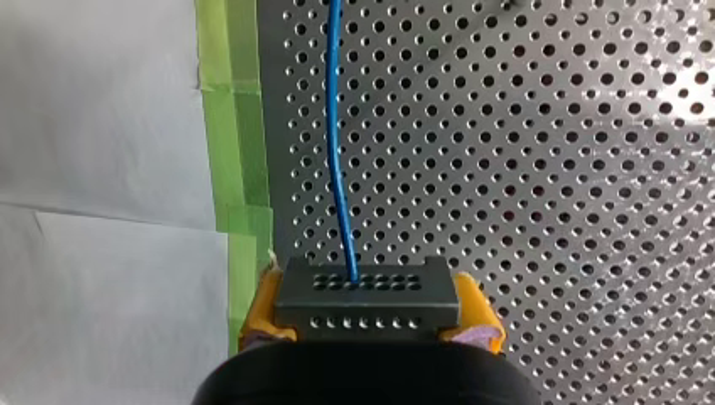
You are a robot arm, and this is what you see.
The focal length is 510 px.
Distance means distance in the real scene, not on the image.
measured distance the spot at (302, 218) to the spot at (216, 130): 0.101 meters
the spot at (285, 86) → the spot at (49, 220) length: 0.271 meters
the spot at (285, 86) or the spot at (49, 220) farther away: The spot at (49, 220)
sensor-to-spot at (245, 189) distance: 0.428 meters
